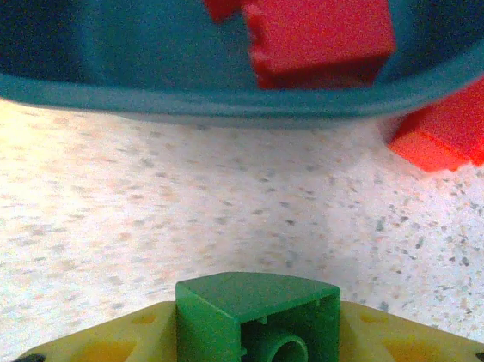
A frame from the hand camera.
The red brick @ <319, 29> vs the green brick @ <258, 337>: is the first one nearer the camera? No
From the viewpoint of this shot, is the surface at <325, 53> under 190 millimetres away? Yes
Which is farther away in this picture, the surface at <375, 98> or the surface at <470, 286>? My answer is the surface at <470, 286>.
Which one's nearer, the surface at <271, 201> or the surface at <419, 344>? The nearer one is the surface at <419, 344>.
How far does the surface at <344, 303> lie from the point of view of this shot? It's roughly 86 millimetres from the lens.
